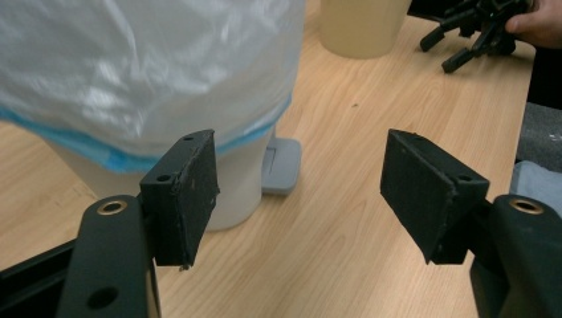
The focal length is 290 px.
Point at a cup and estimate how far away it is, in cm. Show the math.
Pixel: (359, 23)
Edges: (321, 29), (398, 29)
Span in the image = 398 - 321 = 77 px
True span ≈ 12.5 cm
Distance = focal length · true span / span in the image = 290 · 12.5 / 77 = 47.1 cm
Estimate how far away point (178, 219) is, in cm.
7.7
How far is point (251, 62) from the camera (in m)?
0.133
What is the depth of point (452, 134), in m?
0.367
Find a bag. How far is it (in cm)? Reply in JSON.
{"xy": [129, 73], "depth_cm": 11.9}
